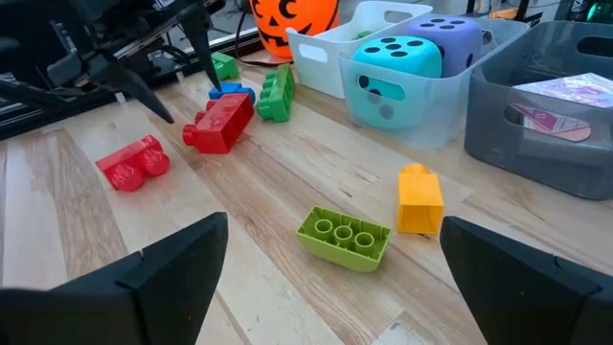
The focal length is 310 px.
Q1. Moving a pointer leftward across the image, is the green brick at (x=276, y=93) reached after the yellow brick at (x=420, y=199)?
A1. yes

Q2. If the yellow brick at (x=420, y=199) tows the green brick at (x=276, y=93) behind it, which way is the pair heading in the image, left or right?
A2. right

Q3. If a sonar at the camera pinged, whose echo would come back last, the green brick at (x=276, y=93) or the yellow brick at (x=420, y=199)?
A3. the green brick

Q4. Moving straight at a fixed speed, which of the green brick at (x=276, y=93) or the yellow brick at (x=420, y=199) would take the camera fewer seconds to touch?
A4. the yellow brick

